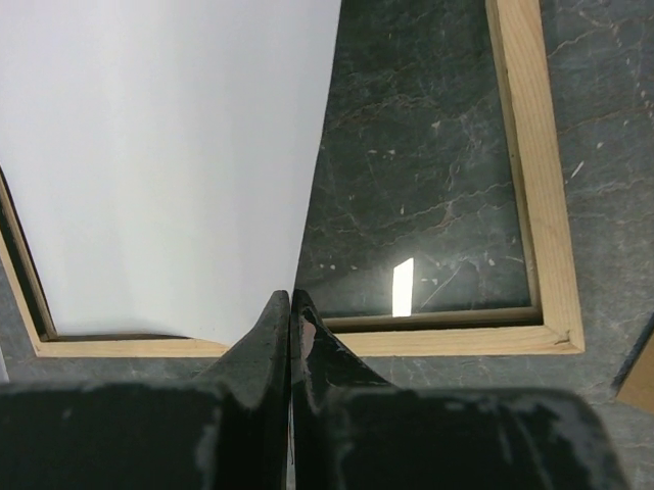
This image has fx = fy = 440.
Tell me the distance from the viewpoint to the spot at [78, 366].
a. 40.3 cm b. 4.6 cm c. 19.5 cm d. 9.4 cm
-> a
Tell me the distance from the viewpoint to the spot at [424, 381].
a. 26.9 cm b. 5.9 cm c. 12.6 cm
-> a
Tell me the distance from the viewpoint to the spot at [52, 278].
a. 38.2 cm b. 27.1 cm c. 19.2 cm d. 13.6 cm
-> a
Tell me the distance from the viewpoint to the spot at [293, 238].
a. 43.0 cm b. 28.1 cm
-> b
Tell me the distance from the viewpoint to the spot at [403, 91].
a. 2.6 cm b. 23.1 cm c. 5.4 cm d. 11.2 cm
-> b
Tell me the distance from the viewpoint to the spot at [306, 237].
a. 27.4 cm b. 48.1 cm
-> a
